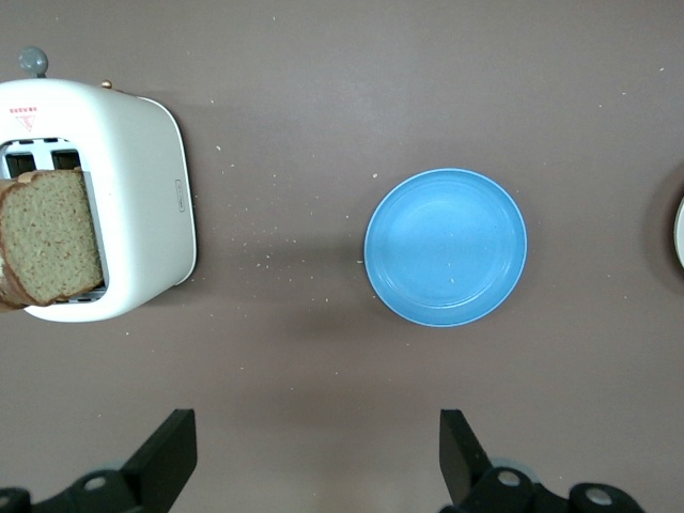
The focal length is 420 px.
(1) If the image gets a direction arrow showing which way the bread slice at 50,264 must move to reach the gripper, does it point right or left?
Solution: Right
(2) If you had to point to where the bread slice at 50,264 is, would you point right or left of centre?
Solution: Left
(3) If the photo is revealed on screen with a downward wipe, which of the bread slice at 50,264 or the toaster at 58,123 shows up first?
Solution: The toaster
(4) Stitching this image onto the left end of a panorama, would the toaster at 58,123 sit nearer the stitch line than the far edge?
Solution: No
